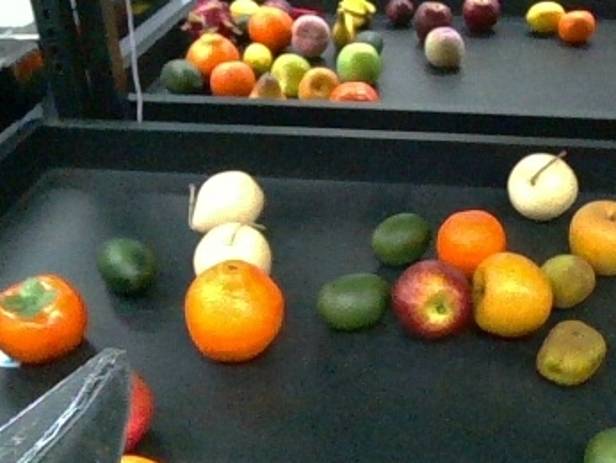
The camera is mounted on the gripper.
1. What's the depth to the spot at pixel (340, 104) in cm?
112.3 centimetres
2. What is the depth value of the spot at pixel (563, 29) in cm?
157.6 centimetres
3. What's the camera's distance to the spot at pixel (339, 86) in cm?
132.4 centimetres
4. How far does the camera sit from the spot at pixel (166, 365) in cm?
72.5 centimetres
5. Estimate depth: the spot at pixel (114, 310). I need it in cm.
80.5 centimetres
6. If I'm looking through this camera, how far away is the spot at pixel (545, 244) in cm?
87.1 centimetres
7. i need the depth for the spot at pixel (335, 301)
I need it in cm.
73.9 centimetres
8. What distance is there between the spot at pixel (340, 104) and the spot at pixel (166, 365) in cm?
55.5 centimetres
